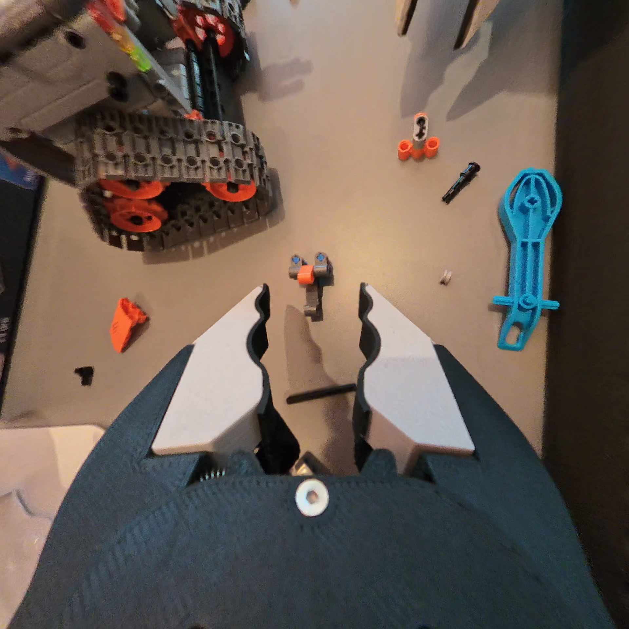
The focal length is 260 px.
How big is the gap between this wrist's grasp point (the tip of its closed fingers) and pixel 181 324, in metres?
0.119

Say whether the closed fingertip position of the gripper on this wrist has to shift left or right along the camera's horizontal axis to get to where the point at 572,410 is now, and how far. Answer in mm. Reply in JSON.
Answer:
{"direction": "right", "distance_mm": 123}

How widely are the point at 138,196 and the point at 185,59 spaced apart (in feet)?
0.301

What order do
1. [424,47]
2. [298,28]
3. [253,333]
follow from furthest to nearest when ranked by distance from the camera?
1. [298,28]
2. [424,47]
3. [253,333]

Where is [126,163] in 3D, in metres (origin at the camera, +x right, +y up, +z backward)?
(-0.096, 0.077, -0.135)

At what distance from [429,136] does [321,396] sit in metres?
0.178

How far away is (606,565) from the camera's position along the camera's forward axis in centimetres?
11.5

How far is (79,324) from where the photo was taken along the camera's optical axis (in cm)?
23.3

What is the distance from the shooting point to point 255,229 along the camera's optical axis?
0.636 feet

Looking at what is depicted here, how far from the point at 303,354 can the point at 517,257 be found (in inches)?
5.21

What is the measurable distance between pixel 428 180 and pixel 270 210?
107 mm

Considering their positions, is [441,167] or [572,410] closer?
[572,410]

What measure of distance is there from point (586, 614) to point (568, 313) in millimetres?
132

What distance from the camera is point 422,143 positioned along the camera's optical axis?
0.504 feet

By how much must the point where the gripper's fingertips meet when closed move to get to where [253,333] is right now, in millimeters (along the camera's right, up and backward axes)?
(-23, -22, 54)

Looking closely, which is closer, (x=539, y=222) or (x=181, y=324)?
(x=539, y=222)

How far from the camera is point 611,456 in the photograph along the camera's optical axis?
0.117 m

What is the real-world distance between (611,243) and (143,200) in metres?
0.264

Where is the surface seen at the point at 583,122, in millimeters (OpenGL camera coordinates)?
(135, 97, -133)

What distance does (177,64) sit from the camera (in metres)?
0.164

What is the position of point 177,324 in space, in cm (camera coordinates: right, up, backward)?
(-10.7, -0.8, -20.6)

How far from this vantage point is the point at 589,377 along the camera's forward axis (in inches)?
4.84

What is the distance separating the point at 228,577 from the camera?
4.0 centimetres

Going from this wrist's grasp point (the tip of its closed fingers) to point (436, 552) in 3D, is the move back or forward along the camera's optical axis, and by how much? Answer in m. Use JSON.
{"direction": "back", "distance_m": 0.109}

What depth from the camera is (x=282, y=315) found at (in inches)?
7.24

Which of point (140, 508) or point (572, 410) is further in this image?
point (572, 410)

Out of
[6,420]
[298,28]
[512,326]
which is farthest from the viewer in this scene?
[6,420]
